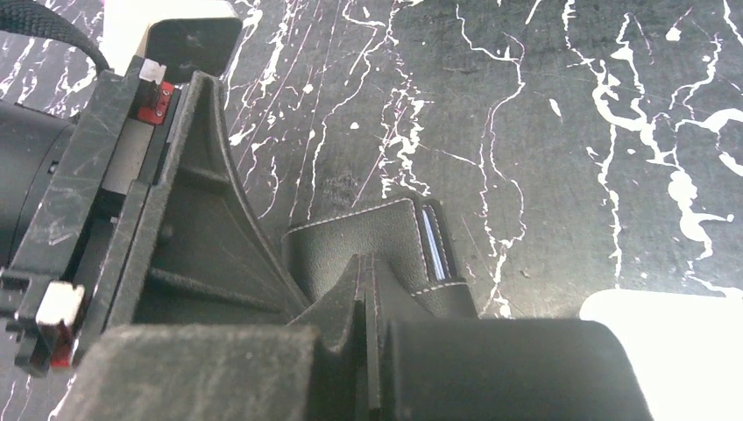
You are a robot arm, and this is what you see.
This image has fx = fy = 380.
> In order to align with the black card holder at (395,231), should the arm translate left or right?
Right.
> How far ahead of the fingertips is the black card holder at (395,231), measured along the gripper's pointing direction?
8 mm.
